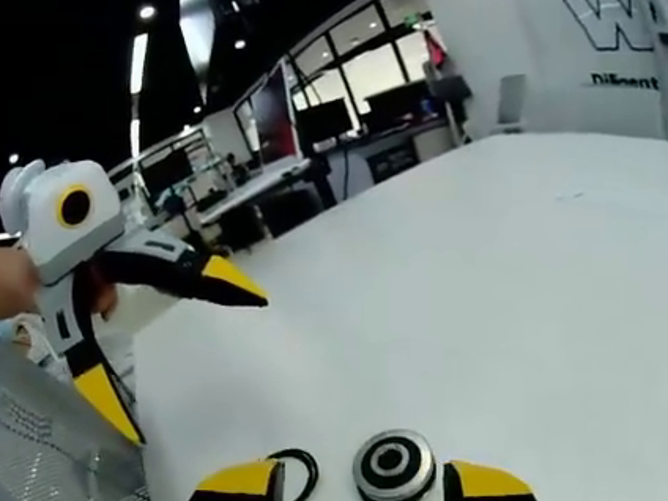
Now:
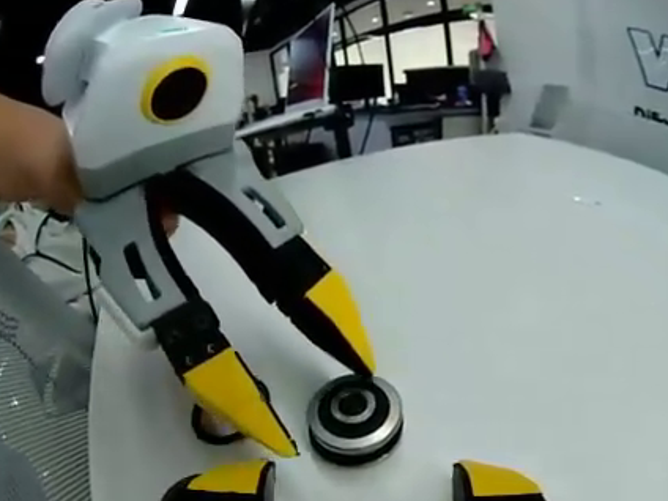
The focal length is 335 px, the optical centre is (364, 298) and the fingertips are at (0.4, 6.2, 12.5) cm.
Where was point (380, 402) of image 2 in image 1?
[412, 452]
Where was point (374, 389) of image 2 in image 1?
[405, 443]
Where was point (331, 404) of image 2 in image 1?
[371, 461]
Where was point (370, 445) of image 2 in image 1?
[410, 491]
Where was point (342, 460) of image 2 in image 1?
out of view
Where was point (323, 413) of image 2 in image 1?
[366, 470]
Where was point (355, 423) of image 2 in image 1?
[394, 475]
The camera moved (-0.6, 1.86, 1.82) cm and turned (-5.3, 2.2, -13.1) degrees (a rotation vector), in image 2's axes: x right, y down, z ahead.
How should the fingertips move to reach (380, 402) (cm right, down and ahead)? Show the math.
Match in image 1: (412, 452)
Lens distortion: too large to triangulate
Depth ≈ 14.0 cm
Right of the camera ≈ 0.7 cm
Down from the camera ≈ 4.5 cm
Offset = (right, down, depth) - fingertips = (0.7, 4.5, 14.0) - (0.4, 6.2, 12.5) = (0.3, -1.7, 1.5) cm
Is that point where the fingertips would close? maybe
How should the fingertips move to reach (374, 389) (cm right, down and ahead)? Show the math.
Match in image 1: (405, 443)
Lens distortion: too large to triangulate
Depth ≈ 14.5 cm
Right of the camera ≈ 0.4 cm
Down from the camera ≈ 4.1 cm
Offset = (right, down, depth) - fingertips = (0.4, 4.1, 14.5) - (0.4, 6.2, 12.5) = (0.0, -2.1, 2.0) cm
Is that point where the fingertips would close? no
